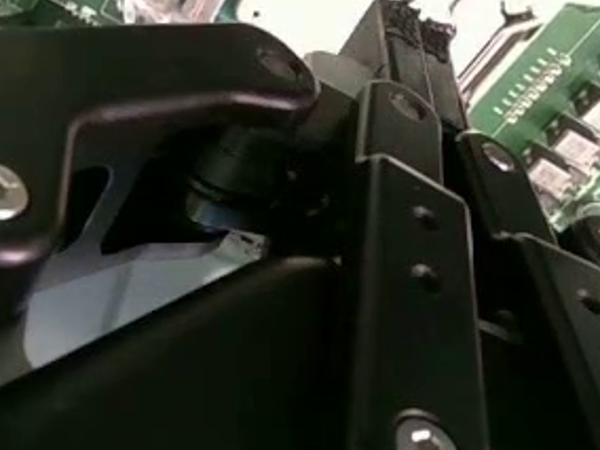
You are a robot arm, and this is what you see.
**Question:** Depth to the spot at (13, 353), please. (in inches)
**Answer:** About 3.1 inches from the camera.

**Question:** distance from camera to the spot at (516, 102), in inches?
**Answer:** Approximately 8.0 inches.

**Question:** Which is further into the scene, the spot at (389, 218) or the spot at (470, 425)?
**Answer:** The spot at (389, 218), by depth.

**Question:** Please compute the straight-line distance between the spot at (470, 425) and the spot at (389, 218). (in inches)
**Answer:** Around 1.1 inches, point to point.

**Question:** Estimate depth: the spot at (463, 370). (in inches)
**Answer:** The camera is 3.1 inches from the spot at (463, 370).

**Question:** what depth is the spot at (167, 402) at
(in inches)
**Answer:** Estimated at 2.8 inches.

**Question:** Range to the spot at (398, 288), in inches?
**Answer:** Roughly 3.3 inches from the viewpoint.

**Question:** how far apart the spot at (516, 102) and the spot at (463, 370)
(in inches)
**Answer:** Just about 5.4 inches.

